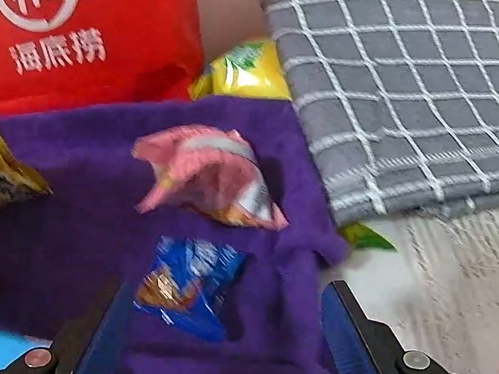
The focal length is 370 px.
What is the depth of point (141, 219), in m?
0.246
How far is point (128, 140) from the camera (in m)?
0.302
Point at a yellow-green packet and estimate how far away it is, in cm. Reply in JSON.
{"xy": [243, 72], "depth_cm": 29.7}
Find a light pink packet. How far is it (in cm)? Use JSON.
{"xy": [207, 173], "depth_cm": 20.0}
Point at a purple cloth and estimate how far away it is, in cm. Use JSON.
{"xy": [99, 156], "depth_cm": 29.8}
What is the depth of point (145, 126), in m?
0.296
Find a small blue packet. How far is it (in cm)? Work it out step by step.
Pixel: (185, 286)
Edges: (147, 275), (224, 295)
Apparent span = √((224 − 147)² + (295 − 275)²) = 80 px
Physical span ≈ 4.4 cm
Depth = focal length × physical span / apparent span = 370 × 4.4 / 80 = 20.4 cm
